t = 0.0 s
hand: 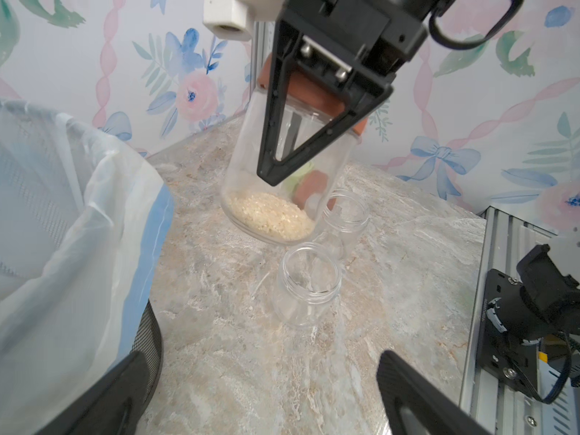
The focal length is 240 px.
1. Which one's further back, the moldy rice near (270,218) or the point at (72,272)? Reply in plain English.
The moldy rice near (270,218) lies farther out.
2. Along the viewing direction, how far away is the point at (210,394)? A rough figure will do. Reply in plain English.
29 centimeters, roughly.
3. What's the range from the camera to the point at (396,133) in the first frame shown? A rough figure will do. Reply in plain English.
That's 68 centimeters.
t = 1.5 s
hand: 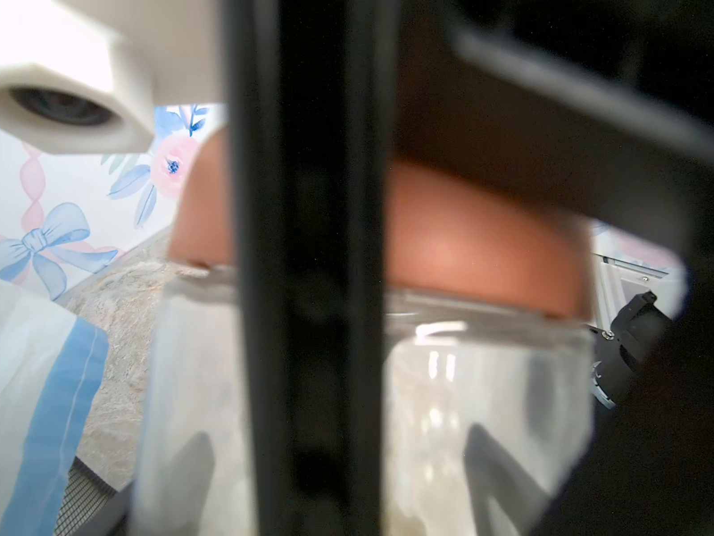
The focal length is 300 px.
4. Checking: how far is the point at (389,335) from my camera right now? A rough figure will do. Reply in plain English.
That's 4 centimeters.
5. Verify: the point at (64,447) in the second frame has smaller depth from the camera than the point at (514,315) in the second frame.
nope
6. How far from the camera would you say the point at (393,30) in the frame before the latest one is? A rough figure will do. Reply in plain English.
About 12 centimeters.
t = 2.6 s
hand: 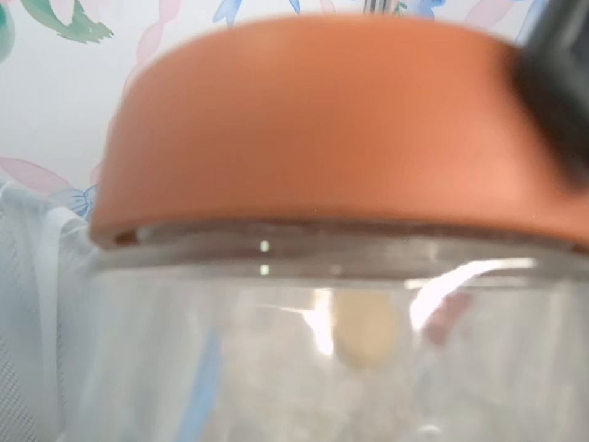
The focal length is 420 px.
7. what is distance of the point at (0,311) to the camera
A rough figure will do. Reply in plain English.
23 centimeters or so.
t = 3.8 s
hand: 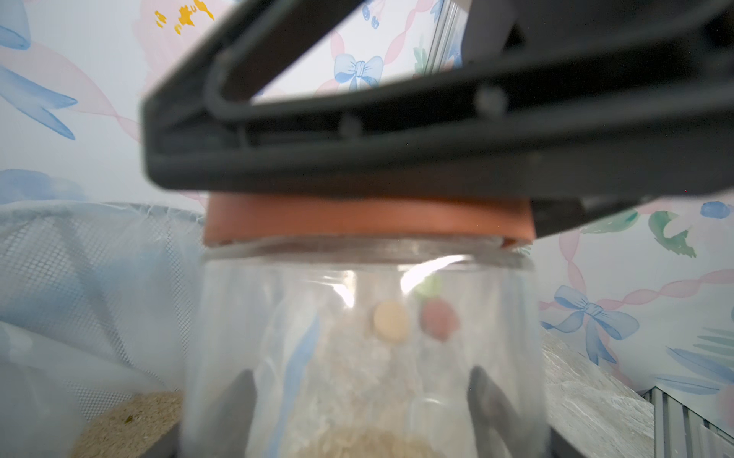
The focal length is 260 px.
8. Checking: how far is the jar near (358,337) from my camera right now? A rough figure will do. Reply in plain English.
Approximately 5 centimeters.
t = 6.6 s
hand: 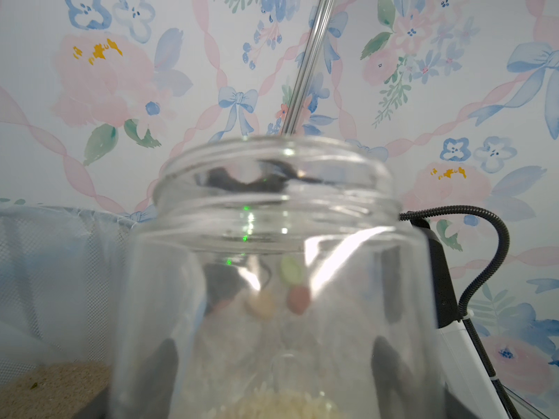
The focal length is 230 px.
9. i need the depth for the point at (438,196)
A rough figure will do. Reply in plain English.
Approximately 63 centimeters.
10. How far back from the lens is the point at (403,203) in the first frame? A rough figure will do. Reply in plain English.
It's roughly 61 centimeters from the lens.
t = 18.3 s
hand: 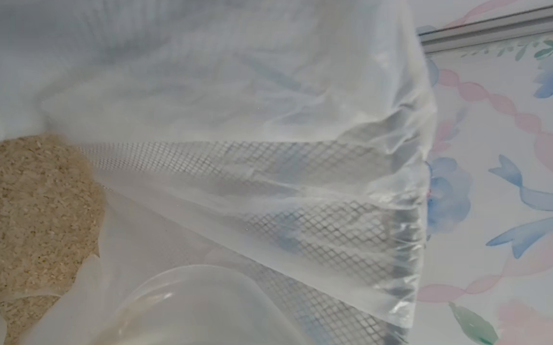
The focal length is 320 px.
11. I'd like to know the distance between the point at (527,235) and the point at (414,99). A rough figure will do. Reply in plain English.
71 centimeters or so.
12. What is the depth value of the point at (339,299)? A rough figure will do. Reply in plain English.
The depth is 16 centimeters.
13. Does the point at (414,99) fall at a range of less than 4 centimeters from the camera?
nope
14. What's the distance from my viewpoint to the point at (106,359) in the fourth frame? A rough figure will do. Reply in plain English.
It's roughly 24 centimeters from the lens.
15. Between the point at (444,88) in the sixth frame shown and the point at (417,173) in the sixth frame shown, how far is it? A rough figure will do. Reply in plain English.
Around 72 centimeters, point to point.
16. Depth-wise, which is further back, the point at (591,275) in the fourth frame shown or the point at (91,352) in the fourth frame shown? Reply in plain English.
The point at (591,275) in the fourth frame shown, by depth.
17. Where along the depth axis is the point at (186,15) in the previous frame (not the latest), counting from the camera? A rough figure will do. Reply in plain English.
Maybe 47 centimeters.
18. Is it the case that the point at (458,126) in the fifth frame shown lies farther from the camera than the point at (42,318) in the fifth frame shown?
yep
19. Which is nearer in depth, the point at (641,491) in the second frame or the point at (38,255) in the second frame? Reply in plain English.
The point at (641,491) in the second frame.
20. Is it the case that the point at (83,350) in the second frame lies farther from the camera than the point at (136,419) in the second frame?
nope
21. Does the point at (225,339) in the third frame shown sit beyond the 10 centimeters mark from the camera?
nope
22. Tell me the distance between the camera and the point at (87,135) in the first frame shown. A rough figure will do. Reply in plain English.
16 centimeters or so.
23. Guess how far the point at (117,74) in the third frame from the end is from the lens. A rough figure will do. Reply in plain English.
I'd say 34 centimeters.
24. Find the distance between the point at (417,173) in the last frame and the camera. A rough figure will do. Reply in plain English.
It's about 11 centimeters away.
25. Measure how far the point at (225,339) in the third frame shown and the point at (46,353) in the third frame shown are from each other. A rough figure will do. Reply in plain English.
Around 24 centimeters, point to point.
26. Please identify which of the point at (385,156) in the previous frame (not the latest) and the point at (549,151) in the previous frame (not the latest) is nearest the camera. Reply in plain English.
Looks like the point at (549,151) in the previous frame (not the latest).
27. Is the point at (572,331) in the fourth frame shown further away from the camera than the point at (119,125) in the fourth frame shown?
yep
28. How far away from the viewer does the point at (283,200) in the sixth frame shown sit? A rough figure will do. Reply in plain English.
Depth: 15 centimeters.
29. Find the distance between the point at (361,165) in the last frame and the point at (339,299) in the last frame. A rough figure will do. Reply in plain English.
About 7 centimeters apart.
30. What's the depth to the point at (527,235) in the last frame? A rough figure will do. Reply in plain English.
Its depth is about 67 centimeters.
